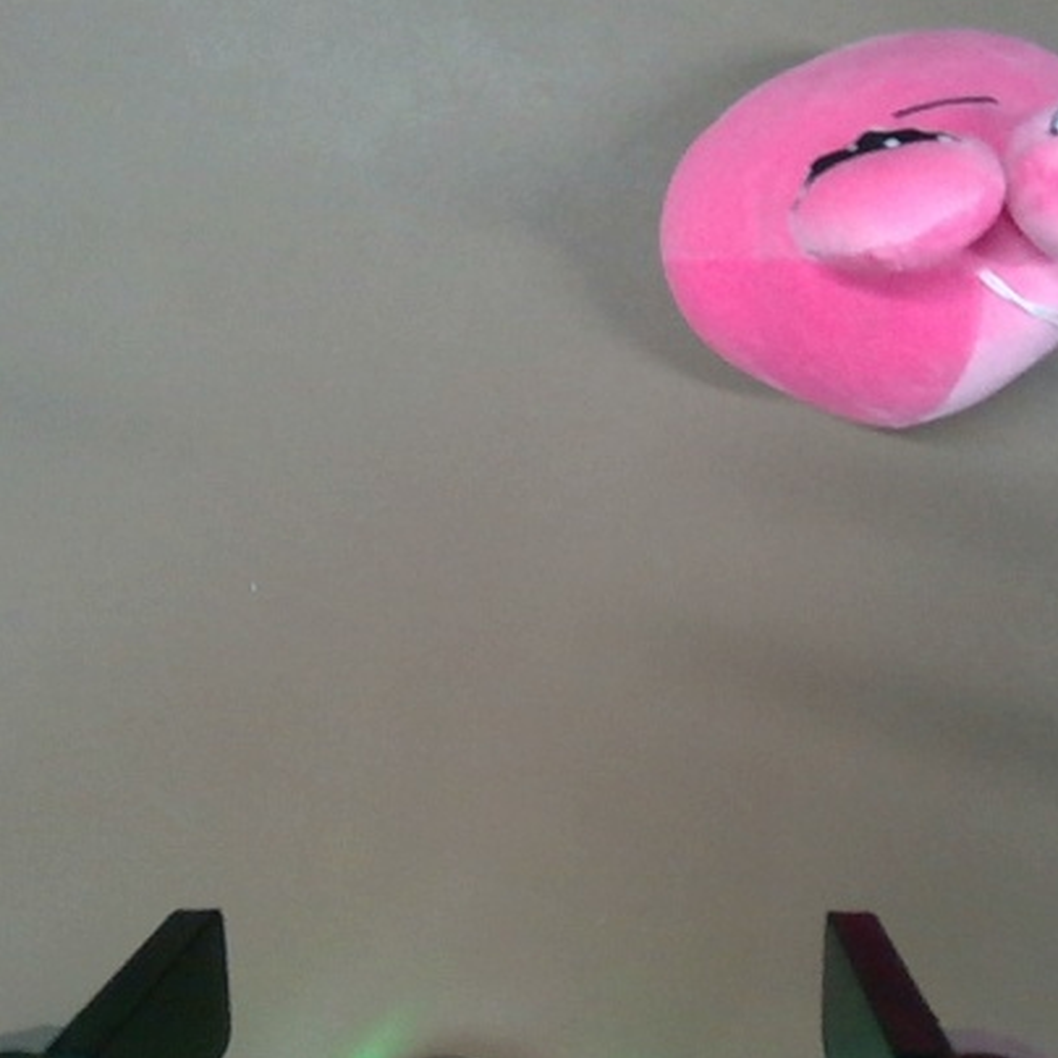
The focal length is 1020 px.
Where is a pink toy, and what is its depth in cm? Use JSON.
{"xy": [917, 208], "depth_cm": 28.2}
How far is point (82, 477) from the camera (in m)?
0.561
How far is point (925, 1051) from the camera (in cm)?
11.5
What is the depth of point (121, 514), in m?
0.564
